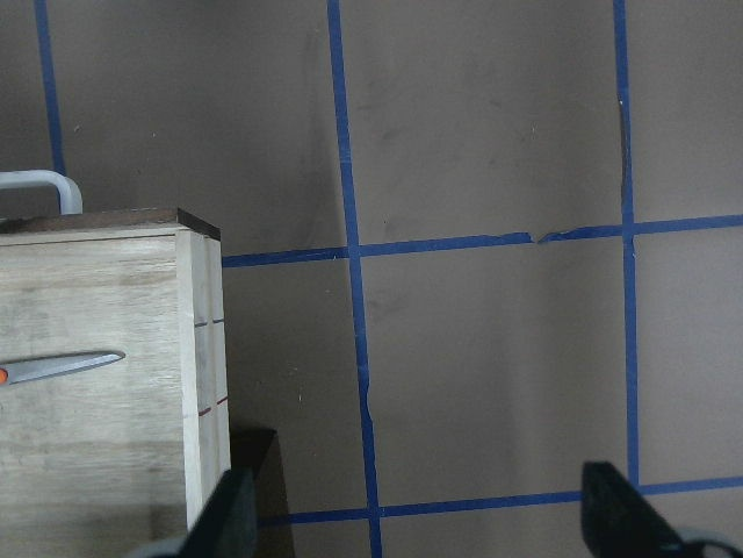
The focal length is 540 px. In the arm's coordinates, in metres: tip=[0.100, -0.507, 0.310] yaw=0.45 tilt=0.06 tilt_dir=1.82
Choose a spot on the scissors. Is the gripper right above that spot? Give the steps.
Scissors: at (48, 366)
Where the gripper would land: (387, 329)
Error right in the picture ≈ -0.229 m
Error up in the picture ≈ -0.003 m
Picture right, in the arm's axes = (cos(yaw), sin(yaw)) = (cos(0.45), sin(0.45)) = (0.900, 0.435)
Picture up, in the arm's axes = (-sin(yaw), cos(yaw)) = (-0.435, 0.900)
Move = error right × picture right + error up × picture up = -0.229 × (0.900, 0.435) + (-0.003) × (-0.435, 0.900) = (-0.205, -0.102) m
Goal = tip + move = (0.100, -0.507) + (-0.205, -0.102) = (-0.105, -0.609) m
Distance to move = √((-0.205)² + (-0.102)²) = 0.229 m
Lined up (within 0.02 m)? 0.229 ≥ 0.02, so no
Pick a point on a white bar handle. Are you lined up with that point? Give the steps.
White bar handle: at (19, 179)
Where the gripper would land: (387, 329)
Error right in the picture ≈ -0.226 m
Error up in the picture ≈ 0.118 m
Picture right, in the arm's axes = (cos(yaw), sin(yaw)) = (cos(0.45), sin(0.45)) = (0.900, 0.435)
Picture up, in the arm's axes = (-sin(yaw), cos(yaw)) = (-0.435, 0.900)
Move = error right × picture right + error up × picture up = -0.226 × (0.900, 0.435) + 0.118 × (-0.435, 0.900) = (-0.255, 0.008) m
Goal = tip + move = (0.100, -0.507) + (-0.255, 0.008) = (-0.155, -0.499) m
Distance to move = √((-0.255)² + 0.008²) = 0.255 m
Lined up (within 0.02 m)? 0.255 ≥ 0.02, so no
